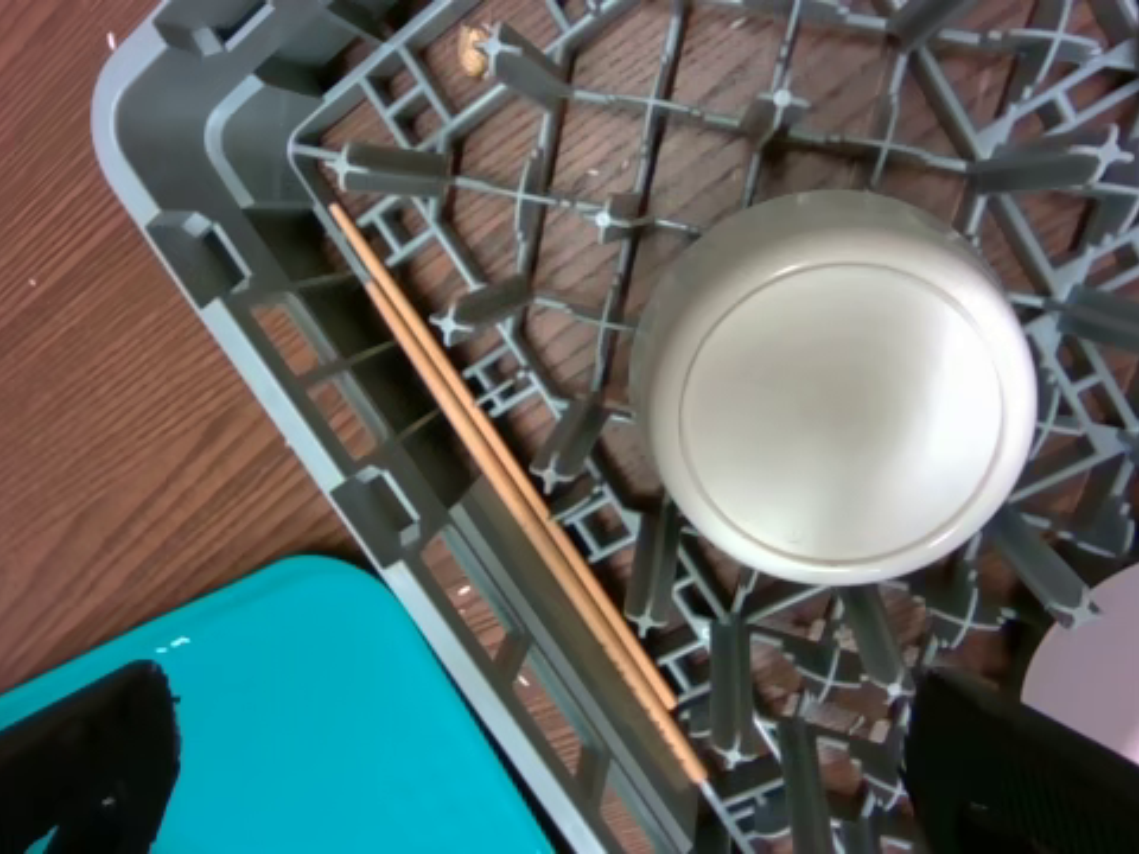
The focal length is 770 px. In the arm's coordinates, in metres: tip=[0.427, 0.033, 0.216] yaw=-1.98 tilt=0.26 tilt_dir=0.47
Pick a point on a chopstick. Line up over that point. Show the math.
Chopstick: pixel (475, 428)
Going straight down, the gripper lands at: (633, 423)
Offset right in the image ≈ -0.067 m
Offset up in the image ≈ -0.024 m
Image right, in the arm's axes = (cos(yaw), sin(yaw)) = (cos(-1.98), sin(-1.98)) = (-0.398, -0.917)
Image up, in the arm's axes = (-sin(yaw), cos(yaw)) = (0.917, -0.398)
Move = offset right × image right + offset up × image up = -0.067 × (-0.398, -0.917) + (-0.024) × (0.917, -0.398) = (0.005, 0.071) m
Goal = tip + move = (0.427, 0.033) + (0.005, 0.071) = (0.432, 0.104) m
Distance to move = √(0.005² + 0.071²) = 0.071 m
Lined up to begin with (within 0.02 m)? 0.071 ≥ 0.02, so no
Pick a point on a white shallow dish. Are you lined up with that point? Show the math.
White shallow dish: pixel (834, 378)
Going straight down, the gripper lands at: (633, 423)
Offset right in the image ≈ 0.051 m
Offset up in the image ≈ 0.018 m
Image right, in the arm's axes = (cos(yaw), sin(yaw)) = (cos(-1.98), sin(-1.98)) = (-0.398, -0.917)
Image up, in the arm's axes = (-sin(yaw), cos(yaw)) = (0.917, -0.398)
Move = offset right × image right + offset up × image up = 0.051 × (-0.398, -0.917) + 0.018 × (0.917, -0.398) = (-0.004, -0.054) m
Goal = tip + move = (0.427, 0.033) + (-0.004, -0.054) = (0.423, -0.021) m
Distance to move = √((-0.004)² + (-0.054)²) = 0.054 m
Lined up (within 0.02 m)? 0.054 ≥ 0.02, so no
